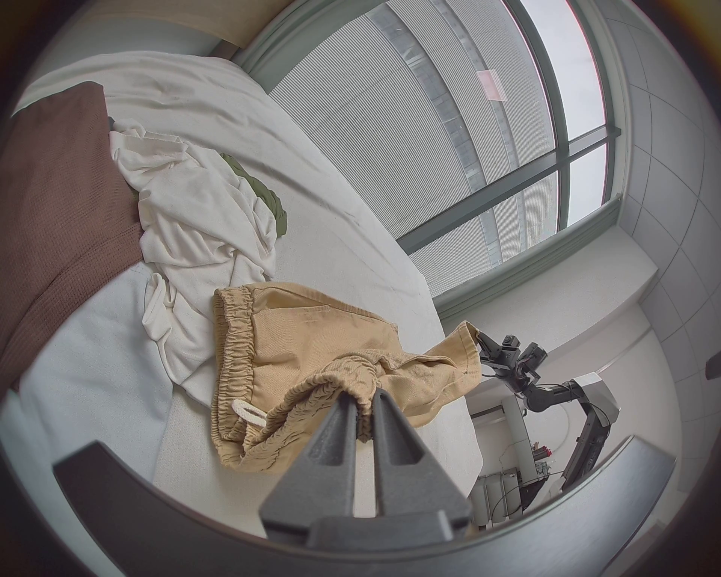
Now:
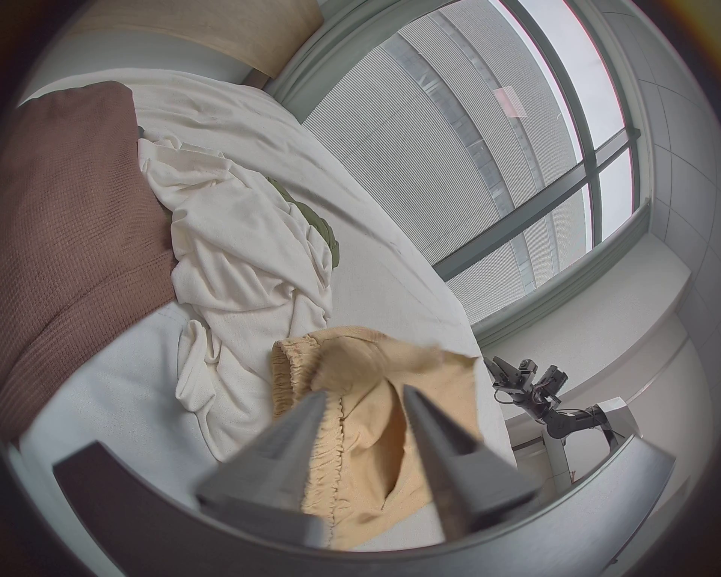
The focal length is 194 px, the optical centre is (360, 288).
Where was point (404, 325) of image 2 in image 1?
[352, 290]
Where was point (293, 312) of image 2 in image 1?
[233, 268]
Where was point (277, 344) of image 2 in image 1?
[216, 291]
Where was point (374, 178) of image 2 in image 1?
[340, 150]
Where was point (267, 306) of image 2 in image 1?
[212, 263]
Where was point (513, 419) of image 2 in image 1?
[475, 388]
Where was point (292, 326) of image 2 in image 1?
[232, 279]
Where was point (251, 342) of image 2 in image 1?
[199, 289]
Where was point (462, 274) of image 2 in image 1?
[429, 247]
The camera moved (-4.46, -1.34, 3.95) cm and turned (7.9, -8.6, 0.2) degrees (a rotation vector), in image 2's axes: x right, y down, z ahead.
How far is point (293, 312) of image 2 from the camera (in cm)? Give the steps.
Same point in image 1: (233, 268)
Lens distortion: too large to triangulate
Depth by eye ≈ 14.9 cm
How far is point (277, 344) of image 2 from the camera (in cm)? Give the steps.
Same point in image 1: (216, 291)
Lens distortion: too large to triangulate
Depth by eye ≈ 12.1 cm
